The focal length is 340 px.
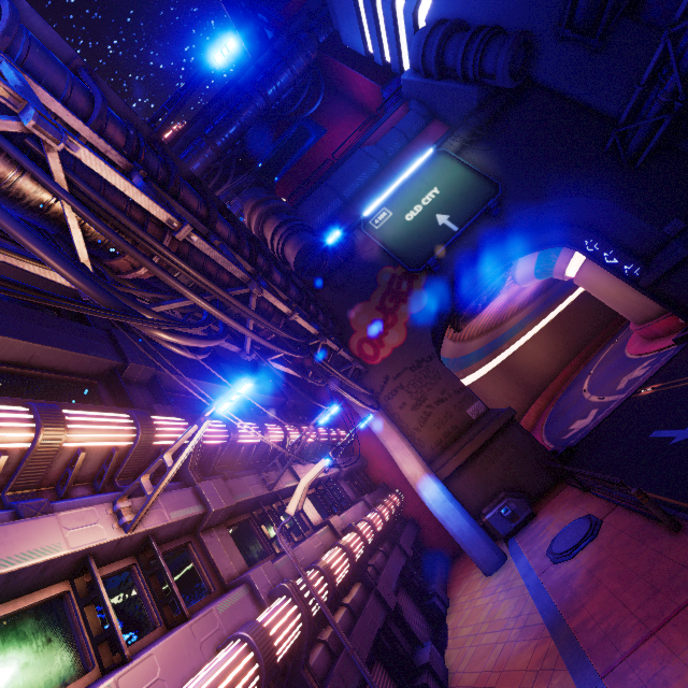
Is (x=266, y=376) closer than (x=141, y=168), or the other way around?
(x=141, y=168)

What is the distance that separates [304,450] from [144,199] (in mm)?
11949

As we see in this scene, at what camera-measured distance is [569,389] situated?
40906 millimetres

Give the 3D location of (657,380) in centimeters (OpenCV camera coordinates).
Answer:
(1711, 197, 1878)

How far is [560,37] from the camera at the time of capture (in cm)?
2086

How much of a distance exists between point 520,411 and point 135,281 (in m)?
42.2

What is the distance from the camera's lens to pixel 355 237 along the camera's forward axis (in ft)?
77.4

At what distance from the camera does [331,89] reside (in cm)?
4266

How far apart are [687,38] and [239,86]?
38357mm

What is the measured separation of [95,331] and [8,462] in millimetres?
5192

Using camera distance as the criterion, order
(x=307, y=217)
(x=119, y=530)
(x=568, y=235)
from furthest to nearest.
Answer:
(x=307, y=217) → (x=568, y=235) → (x=119, y=530)

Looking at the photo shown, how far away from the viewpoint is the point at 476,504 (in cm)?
1750

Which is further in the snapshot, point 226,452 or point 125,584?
point 226,452

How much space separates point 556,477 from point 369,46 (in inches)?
1610

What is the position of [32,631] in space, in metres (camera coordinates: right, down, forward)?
(-4.14, 3.83, 4.58)

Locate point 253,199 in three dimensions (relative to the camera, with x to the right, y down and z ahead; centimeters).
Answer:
(-646, -1028, 2445)

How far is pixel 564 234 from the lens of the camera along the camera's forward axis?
934 inches

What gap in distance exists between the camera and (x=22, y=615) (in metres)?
4.61

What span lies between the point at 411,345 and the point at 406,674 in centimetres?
1473

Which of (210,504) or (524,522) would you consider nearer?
(210,504)

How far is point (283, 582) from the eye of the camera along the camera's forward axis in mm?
7234

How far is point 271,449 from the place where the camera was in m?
12.7

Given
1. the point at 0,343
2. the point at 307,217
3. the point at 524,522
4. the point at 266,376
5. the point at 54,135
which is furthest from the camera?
the point at 307,217
